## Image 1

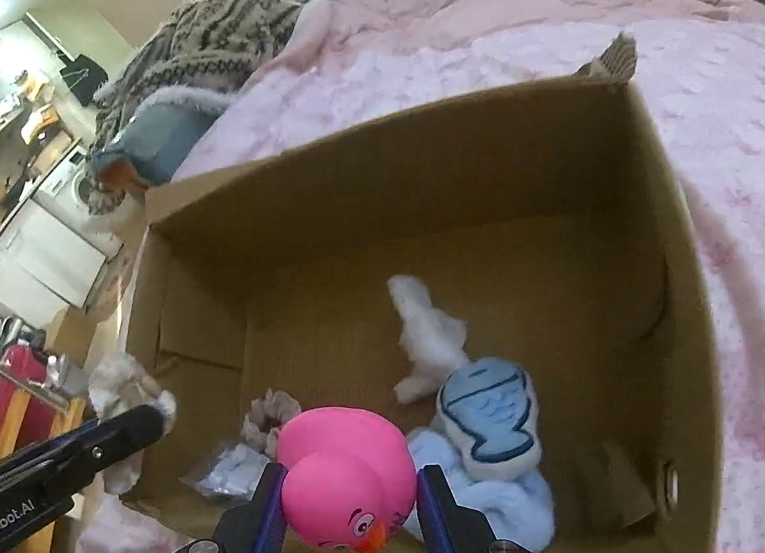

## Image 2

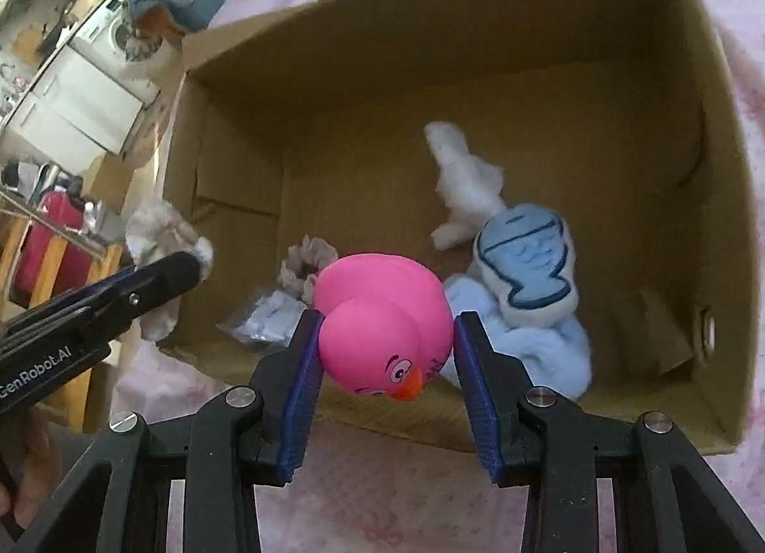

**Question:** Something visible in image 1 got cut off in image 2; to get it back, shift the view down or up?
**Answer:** Up.

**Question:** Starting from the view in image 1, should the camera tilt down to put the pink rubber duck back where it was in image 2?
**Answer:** Yes.

